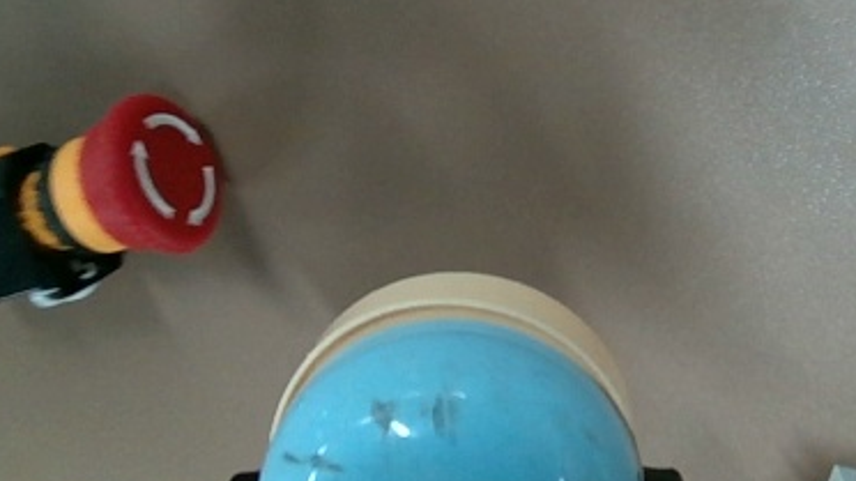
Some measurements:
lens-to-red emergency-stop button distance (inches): 8
